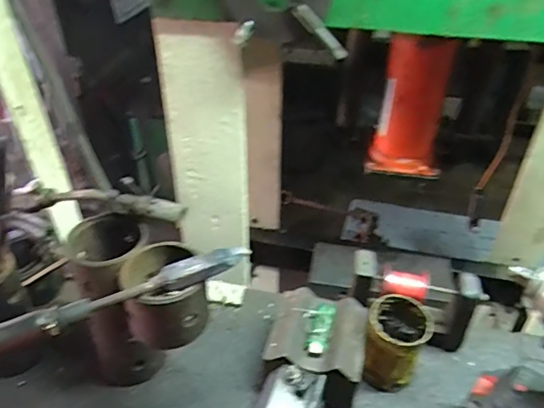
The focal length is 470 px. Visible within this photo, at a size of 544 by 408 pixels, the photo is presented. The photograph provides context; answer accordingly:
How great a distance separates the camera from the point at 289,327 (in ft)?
2.023

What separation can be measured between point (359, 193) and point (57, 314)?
1.838 meters

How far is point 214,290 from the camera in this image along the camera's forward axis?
74.6 cm

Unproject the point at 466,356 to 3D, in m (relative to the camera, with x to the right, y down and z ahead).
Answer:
(0.283, 0.221, 0.686)

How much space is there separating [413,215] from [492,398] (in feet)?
3.729

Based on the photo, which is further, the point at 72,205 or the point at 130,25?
the point at 130,25

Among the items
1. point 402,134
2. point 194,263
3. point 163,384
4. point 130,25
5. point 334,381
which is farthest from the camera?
point 130,25

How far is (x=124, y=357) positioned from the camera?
609 mm

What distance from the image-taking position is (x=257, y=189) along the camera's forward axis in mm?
1178

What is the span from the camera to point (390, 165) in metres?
0.834

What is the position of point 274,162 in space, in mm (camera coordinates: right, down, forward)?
(5, -100, 1144)

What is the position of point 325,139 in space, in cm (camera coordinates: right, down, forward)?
(22.3, -27.1, 197.5)

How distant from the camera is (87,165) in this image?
2.301 feet

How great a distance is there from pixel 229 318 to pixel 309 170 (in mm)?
1372

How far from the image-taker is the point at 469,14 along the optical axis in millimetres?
559

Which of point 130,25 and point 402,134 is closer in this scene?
point 402,134

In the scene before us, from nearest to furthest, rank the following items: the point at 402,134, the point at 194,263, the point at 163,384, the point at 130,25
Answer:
the point at 194,263
the point at 163,384
the point at 402,134
the point at 130,25

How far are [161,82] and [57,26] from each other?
1.296m

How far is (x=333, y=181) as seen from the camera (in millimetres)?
2107

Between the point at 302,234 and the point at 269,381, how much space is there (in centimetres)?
156.7

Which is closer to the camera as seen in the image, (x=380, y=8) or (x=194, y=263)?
(x=194, y=263)

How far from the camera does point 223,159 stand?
781mm

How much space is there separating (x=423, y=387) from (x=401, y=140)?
400 mm
